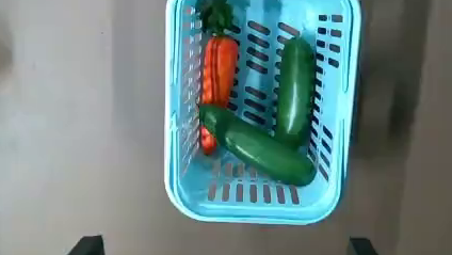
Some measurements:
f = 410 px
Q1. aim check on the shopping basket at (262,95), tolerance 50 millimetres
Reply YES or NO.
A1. YES

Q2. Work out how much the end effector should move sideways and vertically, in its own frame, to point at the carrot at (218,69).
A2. 37 millimetres to the left / 45 millimetres up

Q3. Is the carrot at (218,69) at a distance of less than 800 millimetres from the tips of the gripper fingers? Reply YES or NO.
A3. YES

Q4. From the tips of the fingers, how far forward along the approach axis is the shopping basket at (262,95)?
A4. 432 millimetres

